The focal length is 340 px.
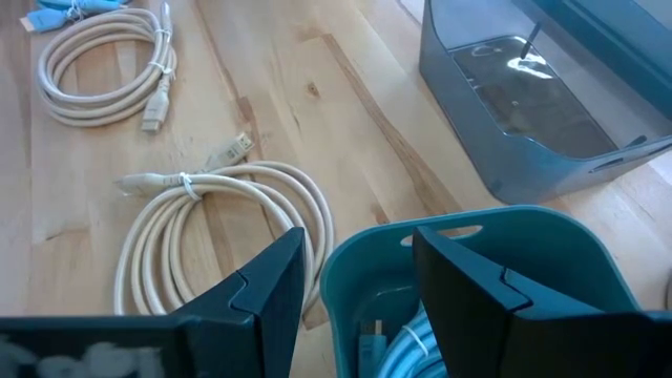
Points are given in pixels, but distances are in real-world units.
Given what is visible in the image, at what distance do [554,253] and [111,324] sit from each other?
0.222m

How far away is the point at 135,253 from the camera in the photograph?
0.251 metres

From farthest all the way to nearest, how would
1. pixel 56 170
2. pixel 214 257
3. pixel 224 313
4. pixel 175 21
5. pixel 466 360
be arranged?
pixel 175 21, pixel 56 170, pixel 214 257, pixel 466 360, pixel 224 313

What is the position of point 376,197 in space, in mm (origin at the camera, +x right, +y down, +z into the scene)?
(34, 7, 277)

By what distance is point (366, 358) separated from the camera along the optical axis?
20.7cm

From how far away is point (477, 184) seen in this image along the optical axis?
0.281m

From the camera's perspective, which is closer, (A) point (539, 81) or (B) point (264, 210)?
(B) point (264, 210)

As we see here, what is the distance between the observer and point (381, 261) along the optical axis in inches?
8.27

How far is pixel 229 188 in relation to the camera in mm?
267

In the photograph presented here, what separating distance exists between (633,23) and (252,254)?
0.393 meters

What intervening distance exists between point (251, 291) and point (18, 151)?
1.199ft

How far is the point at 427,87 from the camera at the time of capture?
0.331 meters

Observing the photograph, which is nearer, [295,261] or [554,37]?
[295,261]

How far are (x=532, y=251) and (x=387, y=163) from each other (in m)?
0.128

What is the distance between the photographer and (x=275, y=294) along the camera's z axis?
2.67 inches

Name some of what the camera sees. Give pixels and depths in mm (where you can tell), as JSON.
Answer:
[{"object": "blue bin", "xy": [546, 244], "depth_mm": 197}, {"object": "light blue cable", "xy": [410, 347]}]

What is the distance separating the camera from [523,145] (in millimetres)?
214

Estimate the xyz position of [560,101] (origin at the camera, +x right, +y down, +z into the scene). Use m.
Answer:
(0.211, -0.082, 0.319)
